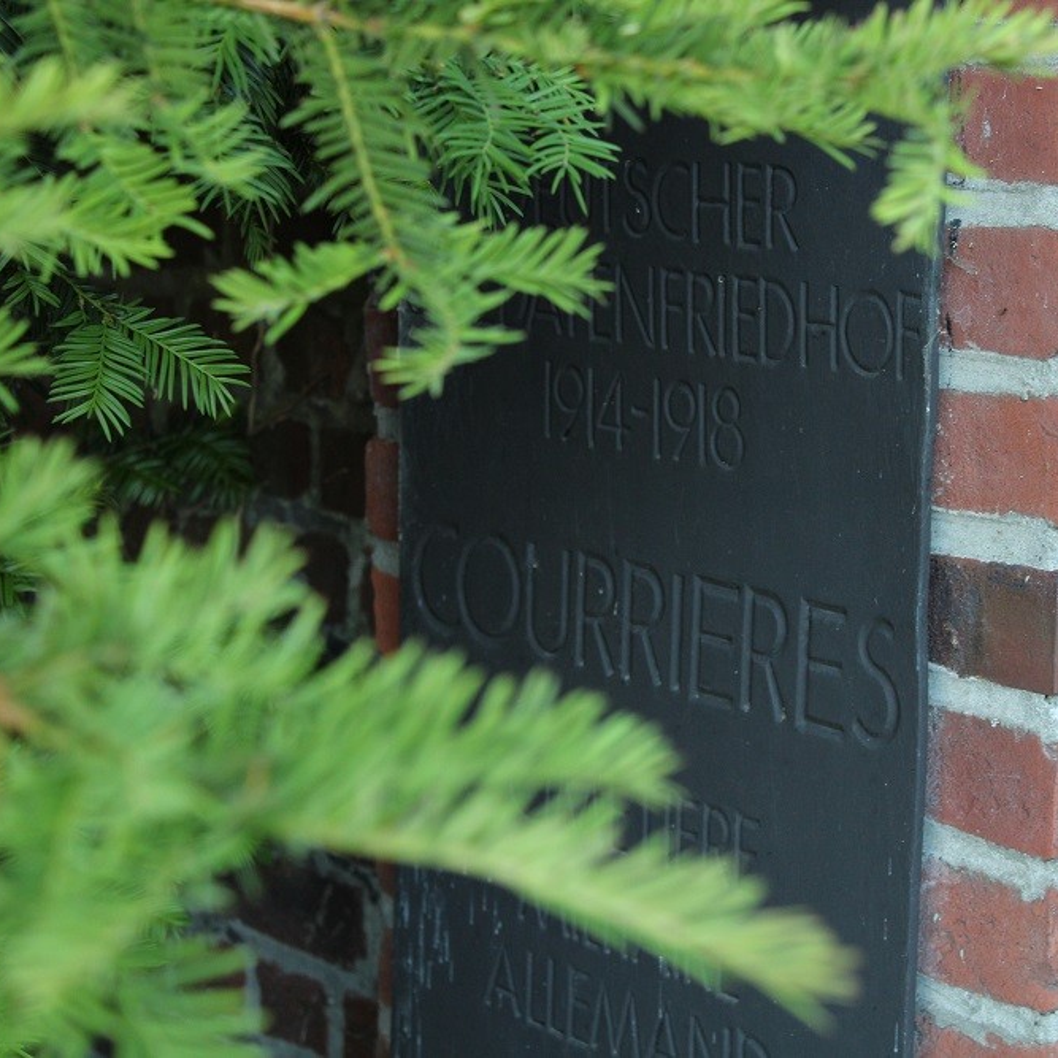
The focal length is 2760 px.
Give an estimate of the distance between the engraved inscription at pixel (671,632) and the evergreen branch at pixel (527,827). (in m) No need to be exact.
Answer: 0.7 m
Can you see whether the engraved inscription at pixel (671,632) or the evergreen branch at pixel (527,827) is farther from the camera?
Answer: the engraved inscription
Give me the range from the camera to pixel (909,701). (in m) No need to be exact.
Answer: 1.4 m
